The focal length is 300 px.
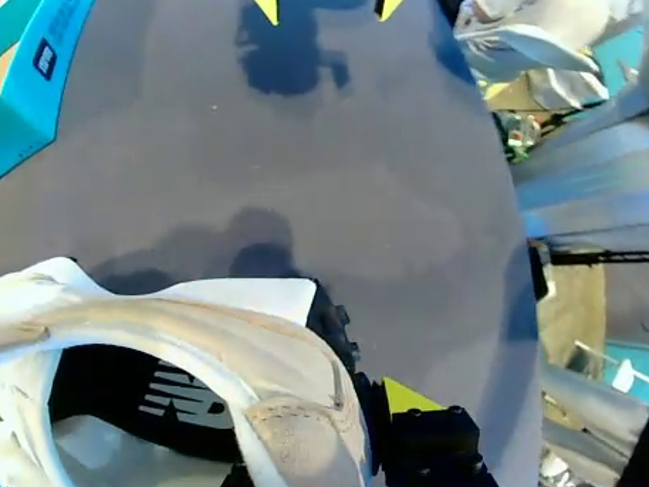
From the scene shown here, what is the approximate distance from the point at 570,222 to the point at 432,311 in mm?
528

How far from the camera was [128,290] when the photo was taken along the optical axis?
28.2 cm

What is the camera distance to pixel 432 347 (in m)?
0.34

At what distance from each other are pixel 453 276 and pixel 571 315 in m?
1.74

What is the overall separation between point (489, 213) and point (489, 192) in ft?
0.10

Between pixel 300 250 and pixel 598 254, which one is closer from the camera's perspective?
pixel 300 250

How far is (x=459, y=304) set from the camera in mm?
355

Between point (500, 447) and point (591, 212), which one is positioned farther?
point (591, 212)

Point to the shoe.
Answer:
[176, 344]

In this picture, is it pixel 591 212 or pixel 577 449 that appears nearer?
pixel 591 212

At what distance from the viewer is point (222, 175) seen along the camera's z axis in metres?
0.31

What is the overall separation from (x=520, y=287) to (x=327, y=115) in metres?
0.37

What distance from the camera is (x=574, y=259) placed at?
0.94m

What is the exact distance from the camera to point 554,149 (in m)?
0.57

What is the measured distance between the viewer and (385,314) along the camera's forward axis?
13.19 inches

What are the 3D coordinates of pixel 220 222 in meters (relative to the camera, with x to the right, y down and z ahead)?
(-0.112, -0.024, 0.309)

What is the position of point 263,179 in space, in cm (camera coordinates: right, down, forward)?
(-6.8, -7.0, 32.2)

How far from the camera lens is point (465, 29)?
0.72m
